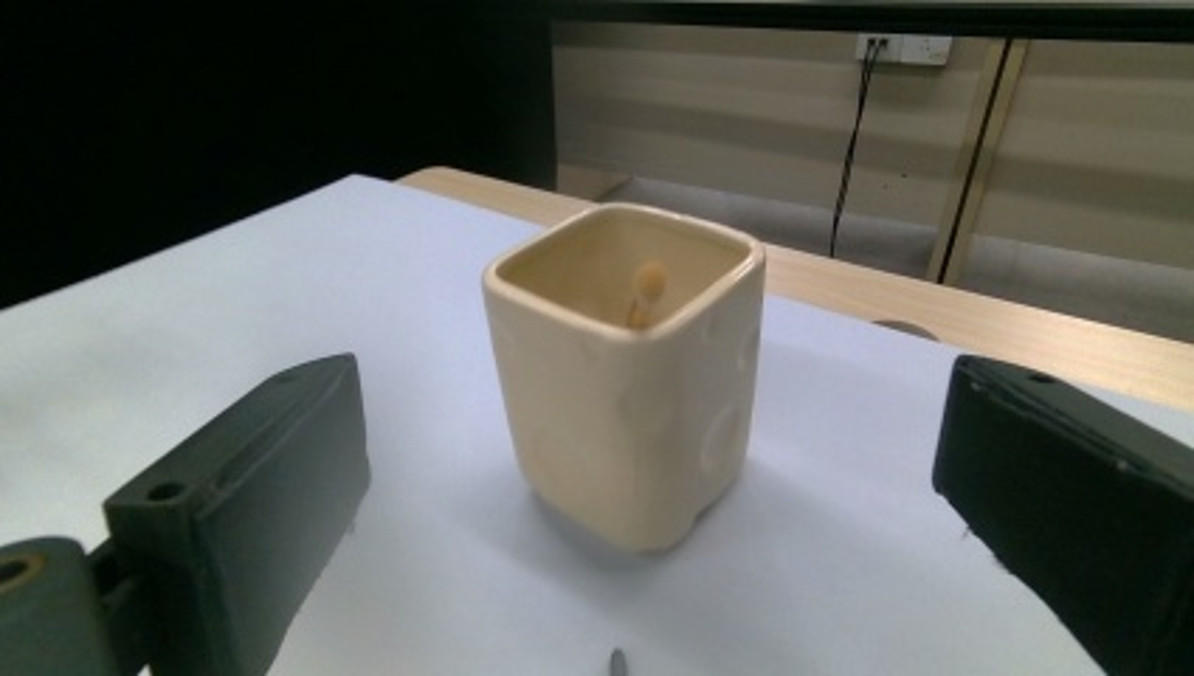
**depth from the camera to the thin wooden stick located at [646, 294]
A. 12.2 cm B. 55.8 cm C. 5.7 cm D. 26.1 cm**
D

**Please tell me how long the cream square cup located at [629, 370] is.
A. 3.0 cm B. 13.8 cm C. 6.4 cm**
B

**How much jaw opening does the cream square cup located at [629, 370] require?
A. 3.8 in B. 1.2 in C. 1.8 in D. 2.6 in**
A

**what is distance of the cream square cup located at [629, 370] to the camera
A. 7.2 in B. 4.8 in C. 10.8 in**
A

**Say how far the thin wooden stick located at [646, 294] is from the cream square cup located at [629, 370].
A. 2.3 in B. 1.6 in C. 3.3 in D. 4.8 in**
C

